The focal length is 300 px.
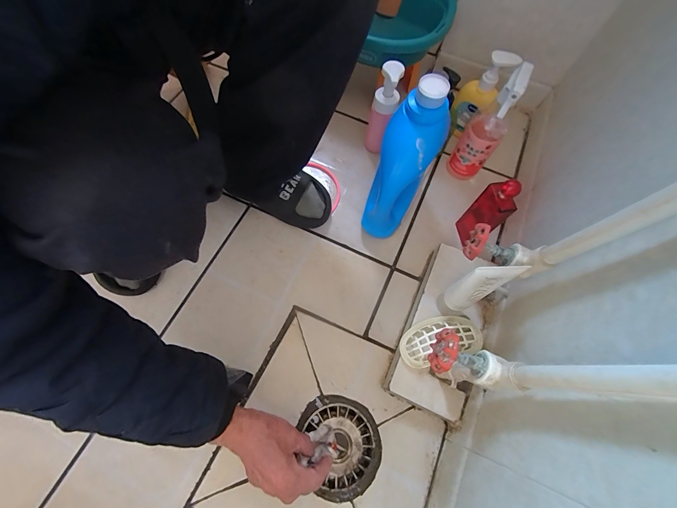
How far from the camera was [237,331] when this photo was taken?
49.8 cm

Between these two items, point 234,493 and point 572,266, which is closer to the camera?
point 572,266

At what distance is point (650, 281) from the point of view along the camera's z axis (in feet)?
0.771

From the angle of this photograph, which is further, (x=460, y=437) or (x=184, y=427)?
(x=460, y=437)

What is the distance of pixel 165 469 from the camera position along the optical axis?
0.421m

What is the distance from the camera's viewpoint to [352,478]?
0.438 m

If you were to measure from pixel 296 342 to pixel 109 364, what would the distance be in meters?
0.265

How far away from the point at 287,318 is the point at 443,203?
1.265 feet

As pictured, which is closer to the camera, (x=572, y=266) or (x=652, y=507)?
(x=652, y=507)

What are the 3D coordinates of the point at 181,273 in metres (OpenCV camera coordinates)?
(-0.277, 0.034, 0.528)

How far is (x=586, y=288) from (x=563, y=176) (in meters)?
0.243

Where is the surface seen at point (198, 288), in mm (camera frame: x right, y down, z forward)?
(-242, 60, 521)

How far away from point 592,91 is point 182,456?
0.866 meters

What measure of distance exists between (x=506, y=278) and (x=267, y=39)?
376 millimetres

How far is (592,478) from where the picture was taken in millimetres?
214

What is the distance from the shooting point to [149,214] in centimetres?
20.0

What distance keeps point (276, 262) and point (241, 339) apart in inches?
5.68

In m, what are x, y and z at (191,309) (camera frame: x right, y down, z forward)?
(-0.250, 0.095, 0.512)

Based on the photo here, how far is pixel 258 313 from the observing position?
1.689ft

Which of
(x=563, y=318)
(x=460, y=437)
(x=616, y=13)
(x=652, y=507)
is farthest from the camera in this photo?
(x=616, y=13)

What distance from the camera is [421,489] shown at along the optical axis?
0.425m

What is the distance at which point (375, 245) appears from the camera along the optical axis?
22.63 inches

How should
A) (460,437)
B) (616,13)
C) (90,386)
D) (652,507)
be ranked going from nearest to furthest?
(652,507) < (90,386) < (460,437) < (616,13)
